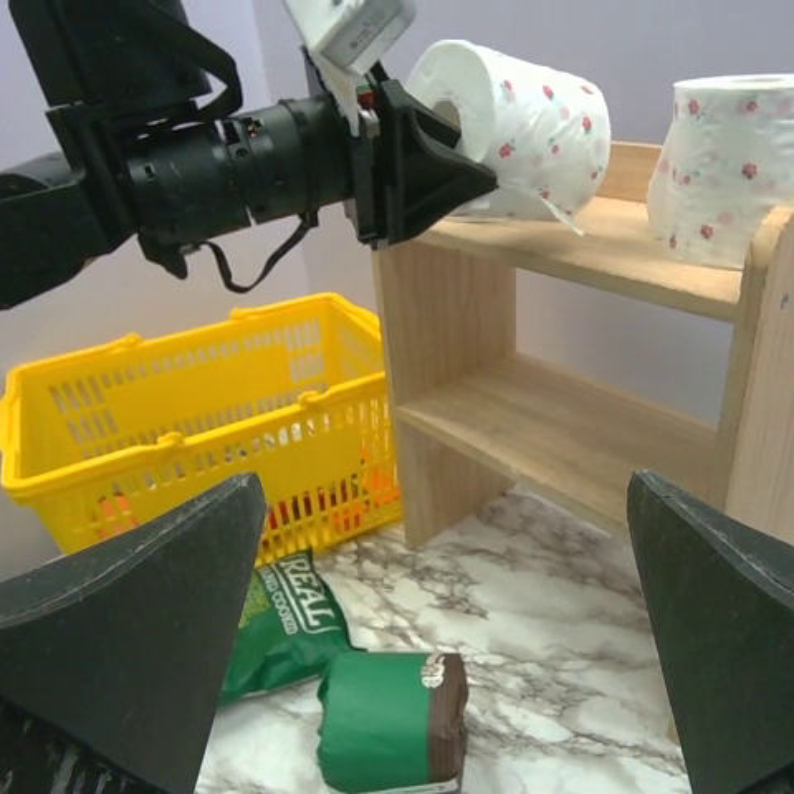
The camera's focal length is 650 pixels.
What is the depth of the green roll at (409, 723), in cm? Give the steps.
Physical size ~ 11.4 cm
Endpoints: (323, 722), (464, 724)
Apparent size = sqrt((464 - 323)**2 + (724 - 722)**2) = 141 px
Depth = focal length * physical size / apparent size = 650 * 11.4 / 141 = 52.6 cm
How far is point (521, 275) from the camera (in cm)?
89.1
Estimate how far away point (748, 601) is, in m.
0.085
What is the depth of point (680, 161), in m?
0.444
